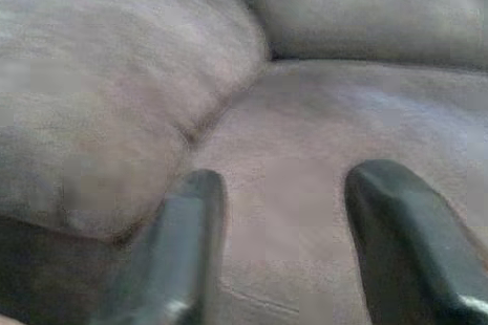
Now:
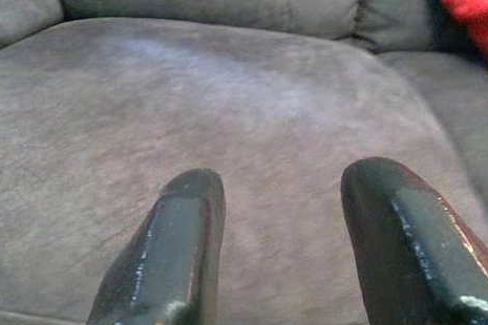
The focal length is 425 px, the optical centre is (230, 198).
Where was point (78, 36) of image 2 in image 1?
[306, 84]
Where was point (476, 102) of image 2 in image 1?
out of view
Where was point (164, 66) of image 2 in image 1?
[402, 117]
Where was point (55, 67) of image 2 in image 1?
[310, 118]
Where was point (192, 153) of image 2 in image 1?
[461, 203]
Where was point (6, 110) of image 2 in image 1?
[292, 158]
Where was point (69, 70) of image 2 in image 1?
[324, 121]
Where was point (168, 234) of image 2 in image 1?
on the gripper
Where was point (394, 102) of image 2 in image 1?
out of view
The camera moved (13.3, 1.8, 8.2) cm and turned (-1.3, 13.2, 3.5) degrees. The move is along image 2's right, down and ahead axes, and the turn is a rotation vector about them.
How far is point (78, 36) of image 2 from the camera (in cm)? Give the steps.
Same point in image 1: (306, 84)
Lens distortion: small
Corrected for the turn = (306, 84) rotated by (1.3, -13.2, -3.5) degrees = (200, 74)
Shift in x = 200 - 78 = 122 px
Pixels from centre = 200 - 230 = -30 px
Depth = (focal length · move right - pixels from centre · move ahead) / shift = (425 · 13.3 - (-30) · 8.2) / 122 = (5652.5 - (-246)) / 122 = 5898.5 / 122 = 48.3 cm
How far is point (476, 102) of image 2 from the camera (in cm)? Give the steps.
Same point in image 1: out of view, so can't triangulate
Depth by eye ≈ 44.5 cm
